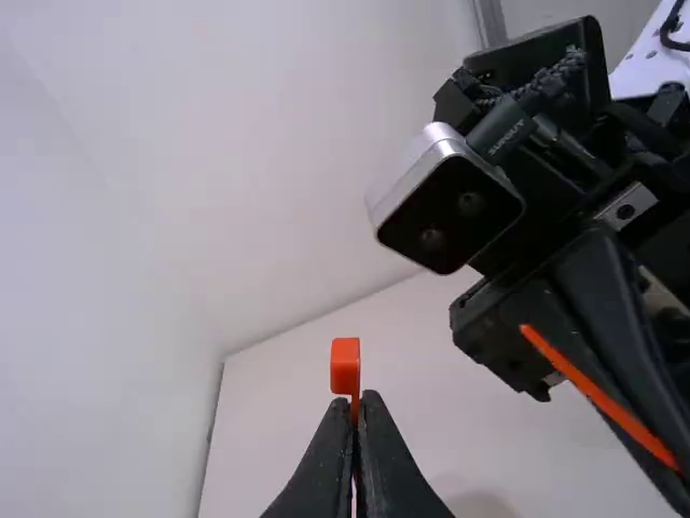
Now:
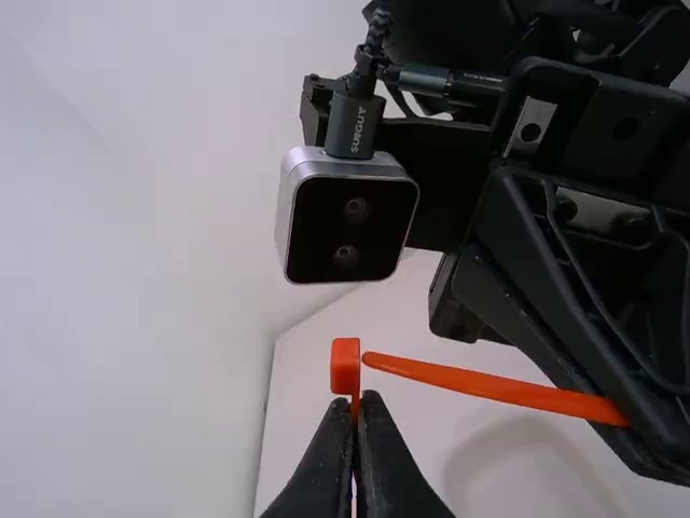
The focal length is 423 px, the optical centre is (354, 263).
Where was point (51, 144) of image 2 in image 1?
[20, 132]
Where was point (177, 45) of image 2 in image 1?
[175, 53]
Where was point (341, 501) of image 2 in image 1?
on the gripper
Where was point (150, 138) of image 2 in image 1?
[129, 140]
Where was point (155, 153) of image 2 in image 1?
[132, 156]
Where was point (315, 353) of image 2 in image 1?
[268, 383]
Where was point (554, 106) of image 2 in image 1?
moved
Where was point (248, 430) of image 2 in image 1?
[192, 460]
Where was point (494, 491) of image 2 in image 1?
out of view
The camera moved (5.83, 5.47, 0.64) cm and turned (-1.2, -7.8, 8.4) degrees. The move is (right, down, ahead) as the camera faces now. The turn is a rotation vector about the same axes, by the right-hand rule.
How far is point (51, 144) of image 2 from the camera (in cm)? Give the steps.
Same point in image 1: (20, 132)
Lens distortion: small
Without the rotation = (20, 132) rotated by (1.2, 7.8, -8.4) degrees = (89, 177)
Disparity in x = 89 - 51 = 38 px
Pixels from centre = 89 - 354 = -265 px
Depth = (focal length * move right - pixels from centre * move ahead) / disparity = (423 * 5.83 - (-265) * 0.64) / 38 = (2466.09 - (-169.6)) / 38 = 2635.69 / 38 = 69.4 cm
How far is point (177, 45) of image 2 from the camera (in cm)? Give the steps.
Same point in image 1: (175, 53)
Lens distortion: small
Without the rotation = (175, 53) rotated by (1.2, 7.8, -8.4) degrees = (210, 76)
Disparity in x = 210 - 177 = 33 px
Pixels from centre = 210 - 354 = -144 px
Depth = (focal length * move right - pixels from centre * move ahead) / disparity = (423 * 5.83 - (-144) * 0.64) / 33 = (2466.09 - (-92.16)) / 33 = 2558.25 / 33 = 77.5 cm
